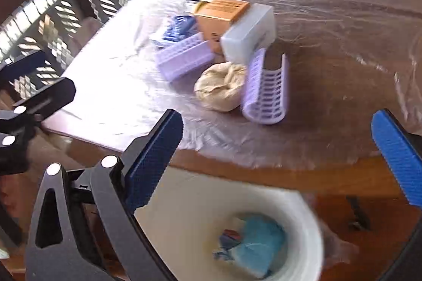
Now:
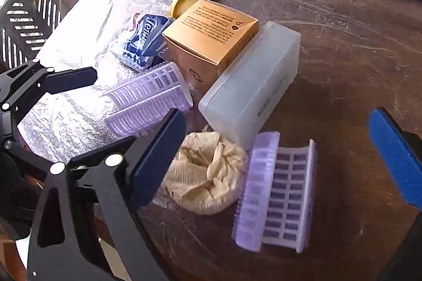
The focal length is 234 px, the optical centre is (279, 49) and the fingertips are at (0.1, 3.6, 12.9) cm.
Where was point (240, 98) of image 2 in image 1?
[242, 32]
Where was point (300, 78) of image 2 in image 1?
[278, 40]
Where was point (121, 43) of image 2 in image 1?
[160, 33]
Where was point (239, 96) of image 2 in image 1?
[242, 31]
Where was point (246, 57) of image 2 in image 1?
[244, 17]
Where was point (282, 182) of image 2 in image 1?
[270, 88]
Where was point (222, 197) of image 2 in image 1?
[235, 90]
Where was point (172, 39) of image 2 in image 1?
[200, 15]
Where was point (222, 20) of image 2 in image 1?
[229, 4]
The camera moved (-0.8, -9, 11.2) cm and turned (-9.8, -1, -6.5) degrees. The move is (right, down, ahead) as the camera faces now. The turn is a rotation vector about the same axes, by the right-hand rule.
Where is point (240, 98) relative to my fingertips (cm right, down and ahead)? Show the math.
Same point in image 1: (242, 32)
Lens distortion: small
With the camera's turn undone = (242, 32) rotated by (9.8, 1, 6.5) degrees = (250, -13)
Disparity in y = -13 - 98 = -111 px
Pixels from centre = -13 - 49 = -62 px
Depth = (focal length * move down - pixels from centre * move ahead) / disparity = (234 * (-9) - (-62) * 11.2) / (-111) = (-2106 - (-694.4)) / (-111) = -1411.6 / (-111) = 12.7 cm
Right of the camera = (x - centre x) * depth / focal length = (240 - 279) * 12.7 / 234 = -2.1 cm
Down from the camera = (y - centre y) * depth / focal length = (98 - 49) * 12.7 / 234 = 2.7 cm
Offset = (right, down, depth) - fingertips = (-2.1, 2.7, 12.7) - (0.1, 3.6, 12.9) = (-2.2, -0.9, -0.2) cm
If I closed now, would that point be between the fingertips? maybe
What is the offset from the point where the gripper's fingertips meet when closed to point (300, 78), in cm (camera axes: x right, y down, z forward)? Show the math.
Same point in image 1: (278, 40)
Lens distortion: small
With the camera's turn undone = (278, 40) rotated by (9.8, 1, 6.5) degrees = (285, 0)
Disparity in y = 0 - 78 = -78 px
Pixels from centre = 0 - 49 = -49 px
Depth = (focal length * move down - pixels from centre * move ahead) / disparity = (234 * (-9) - (-49) * 11.2) / (-78) = (-2106 - (-548.8)) / (-78) = -1557.2 / (-78) = 20.0 cm
Right of the camera = (x - centre x) * depth / focal length = (300 - 279) * 20.0 / 234 = 1.8 cm
Down from the camera = (y - centre y) * depth / focal length = (78 - 49) * 20.0 / 234 = 2.5 cm
Offset = (right, down, depth) - fingertips = (1.8, 2.5, 20.0) - (0.1, 3.6, 12.9) = (1.7, -1.1, 7.1) cm
If I closed now, would that point be between the fingertips? no
